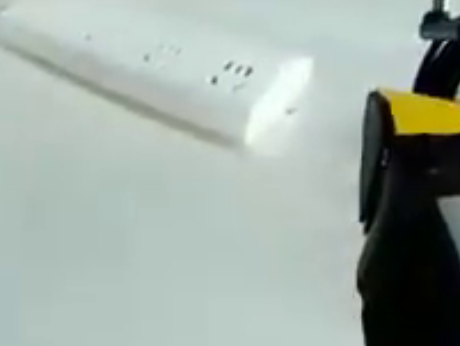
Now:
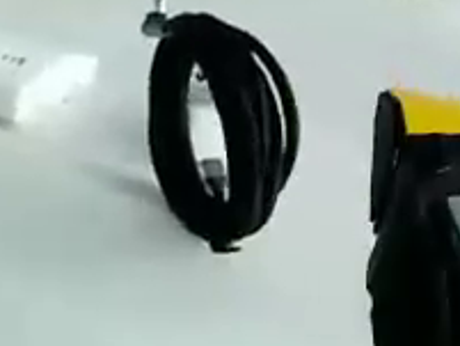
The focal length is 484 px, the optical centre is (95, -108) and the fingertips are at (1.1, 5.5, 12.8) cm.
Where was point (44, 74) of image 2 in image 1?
[272, 85]
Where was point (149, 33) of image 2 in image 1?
[426, 35]
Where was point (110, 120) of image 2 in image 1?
[334, 129]
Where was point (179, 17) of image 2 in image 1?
out of view
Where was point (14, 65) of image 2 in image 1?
[241, 76]
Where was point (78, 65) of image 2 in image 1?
[297, 69]
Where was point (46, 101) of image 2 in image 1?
[273, 115]
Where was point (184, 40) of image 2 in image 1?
out of view
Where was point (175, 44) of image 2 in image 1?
[458, 52]
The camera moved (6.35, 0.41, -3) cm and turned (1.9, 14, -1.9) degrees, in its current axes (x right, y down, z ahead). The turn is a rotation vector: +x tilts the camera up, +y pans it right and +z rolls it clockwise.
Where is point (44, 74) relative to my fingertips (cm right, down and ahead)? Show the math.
In image 1: (272, 85)
Lens distortion: too large to triangulate
Depth by eye ≈ 27.4 cm
Right of the camera ≈ -3.1 cm
Down from the camera ≈ 10.9 cm
Offset = (right, down, depth) - fingertips = (-3.1, 10.9, 27.4) - (1.1, 5.5, 12.8) = (-4.2, 5.4, 14.6) cm
If I closed now, would that point be between the fingertips? no
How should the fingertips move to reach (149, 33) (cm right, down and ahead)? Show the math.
In image 1: (426, 35)
Lens distortion: too large to triangulate
Depth by eye ≈ 20.0 cm
Right of the camera ≈ 2.3 cm
Down from the camera ≈ 6.0 cm
Offset = (right, down, depth) - fingertips = (2.3, 6.0, 20.0) - (1.1, 5.5, 12.8) = (1.2, 0.5, 7.2) cm
If I closed now, would that point be between the fingertips? no
